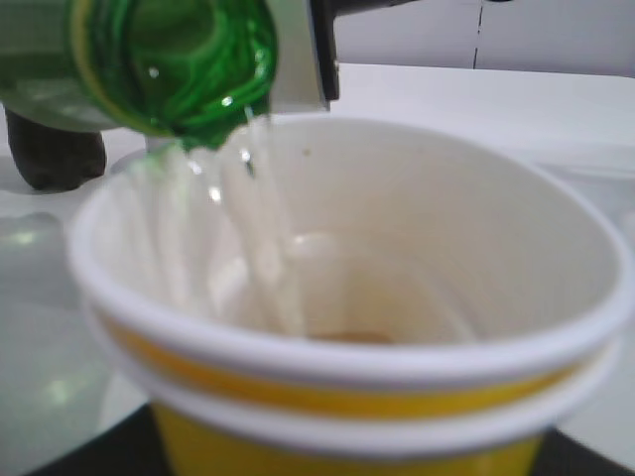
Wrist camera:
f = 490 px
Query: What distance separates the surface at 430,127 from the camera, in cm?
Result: approximately 42 cm
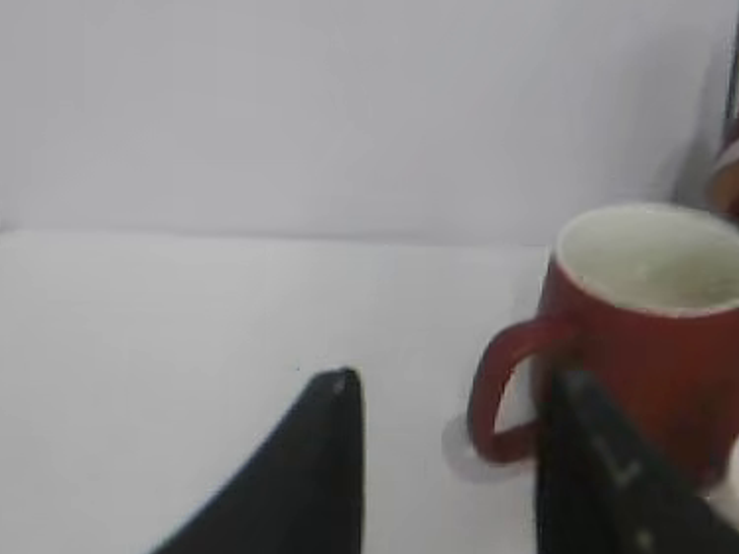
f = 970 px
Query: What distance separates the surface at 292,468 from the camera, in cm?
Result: approximately 9 cm
